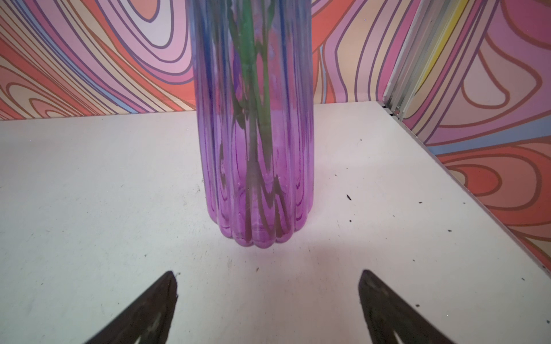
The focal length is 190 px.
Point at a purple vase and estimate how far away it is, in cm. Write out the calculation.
Pixel: (247, 178)
Opposite edges: (198, 124), (312, 121)
Apparent size = √((312 - 198)² + (124 - 121)²) = 114 px
True size ≈ 7.7 cm
Distance from the camera = focal length × true size / apparent size = 190 × 7.7 / 114 = 12.8 cm
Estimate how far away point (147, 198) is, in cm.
22.9
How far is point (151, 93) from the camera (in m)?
0.389
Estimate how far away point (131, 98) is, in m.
0.393
